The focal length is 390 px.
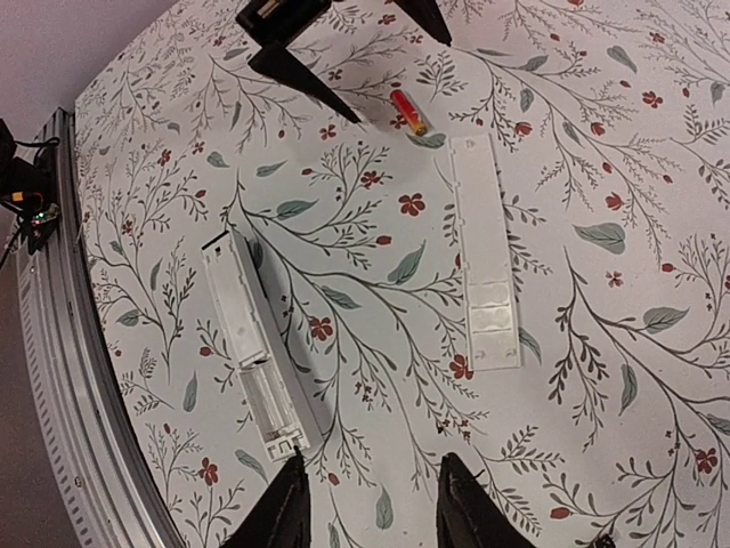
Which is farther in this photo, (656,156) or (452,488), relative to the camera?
(656,156)

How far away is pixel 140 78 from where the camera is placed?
1.365 ft

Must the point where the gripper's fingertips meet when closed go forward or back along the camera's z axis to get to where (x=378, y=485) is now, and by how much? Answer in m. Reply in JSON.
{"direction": "forward", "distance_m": 0.105}

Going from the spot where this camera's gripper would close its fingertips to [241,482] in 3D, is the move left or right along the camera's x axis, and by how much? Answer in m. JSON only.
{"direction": "left", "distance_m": 0.084}

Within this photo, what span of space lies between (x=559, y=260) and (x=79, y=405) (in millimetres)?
413

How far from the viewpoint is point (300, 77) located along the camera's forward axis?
20.7 centimetres

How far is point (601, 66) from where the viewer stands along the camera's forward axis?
0.231 meters

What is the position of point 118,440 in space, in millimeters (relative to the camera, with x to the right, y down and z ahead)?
(-209, 142, 261)

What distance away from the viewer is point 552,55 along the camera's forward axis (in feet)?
0.806

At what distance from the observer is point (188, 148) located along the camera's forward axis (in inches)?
12.91

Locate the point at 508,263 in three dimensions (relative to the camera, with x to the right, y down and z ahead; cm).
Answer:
(8.0, -0.5, 21.0)

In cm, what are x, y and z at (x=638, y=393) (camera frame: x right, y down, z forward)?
(14.9, 6.7, 17.0)

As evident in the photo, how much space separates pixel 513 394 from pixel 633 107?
214mm

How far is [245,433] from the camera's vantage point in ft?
0.755

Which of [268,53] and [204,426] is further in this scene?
[204,426]

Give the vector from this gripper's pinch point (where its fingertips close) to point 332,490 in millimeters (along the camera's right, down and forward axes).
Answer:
(-21, 76, 111)

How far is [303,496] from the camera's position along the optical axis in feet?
0.284

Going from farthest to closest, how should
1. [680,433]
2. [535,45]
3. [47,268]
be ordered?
[47,268] > [535,45] > [680,433]

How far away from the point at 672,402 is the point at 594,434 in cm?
5.1

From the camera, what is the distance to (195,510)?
0.734 feet

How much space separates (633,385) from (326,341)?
0.596ft

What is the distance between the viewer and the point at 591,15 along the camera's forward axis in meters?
0.247

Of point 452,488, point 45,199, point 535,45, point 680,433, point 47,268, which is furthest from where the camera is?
point 45,199

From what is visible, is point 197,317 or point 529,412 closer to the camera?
point 529,412

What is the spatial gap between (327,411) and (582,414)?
0.145 meters

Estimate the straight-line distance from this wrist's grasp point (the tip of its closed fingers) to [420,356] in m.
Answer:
0.124

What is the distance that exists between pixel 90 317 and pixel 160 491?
182mm
